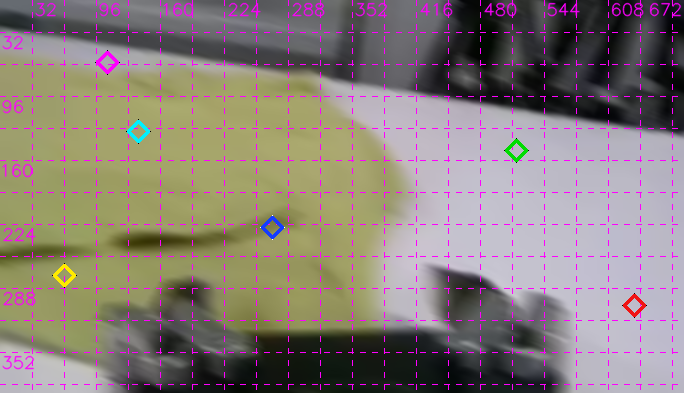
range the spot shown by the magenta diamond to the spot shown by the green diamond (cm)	41
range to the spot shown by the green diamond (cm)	47
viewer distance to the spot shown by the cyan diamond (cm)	40
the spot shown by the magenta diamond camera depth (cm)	53
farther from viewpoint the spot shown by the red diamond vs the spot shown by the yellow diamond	spot shown by the red diamond
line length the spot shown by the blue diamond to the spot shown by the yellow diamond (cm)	11
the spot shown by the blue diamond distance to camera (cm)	32
